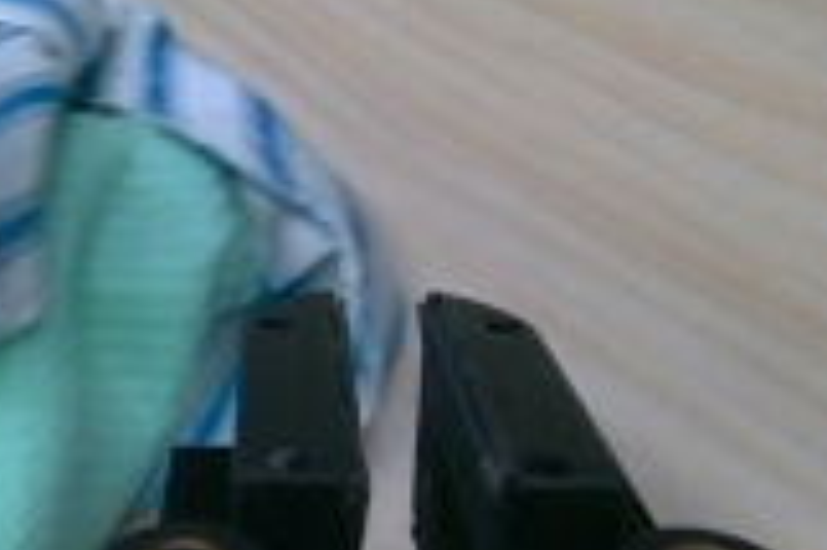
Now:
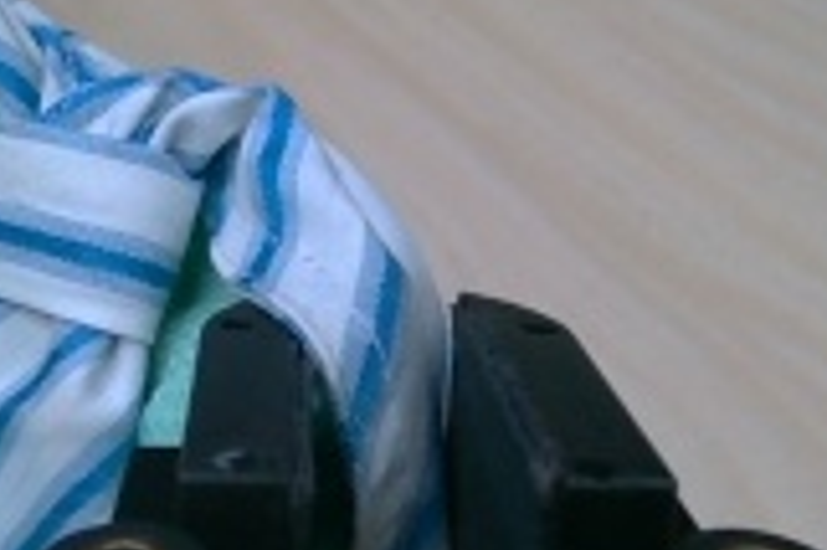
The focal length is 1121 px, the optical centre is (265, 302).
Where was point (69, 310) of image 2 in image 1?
moved
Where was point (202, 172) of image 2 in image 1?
moved
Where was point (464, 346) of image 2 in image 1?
on the gripper
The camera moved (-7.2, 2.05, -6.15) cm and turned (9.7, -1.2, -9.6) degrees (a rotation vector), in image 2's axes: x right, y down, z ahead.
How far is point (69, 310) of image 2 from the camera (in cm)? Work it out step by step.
In image 1: it moved, so can't triangulate
Estimated depth ≈ 9.8 cm
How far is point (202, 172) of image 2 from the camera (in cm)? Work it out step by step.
In image 1: it moved, so can't triangulate
Estimated depth ≈ 10.1 cm
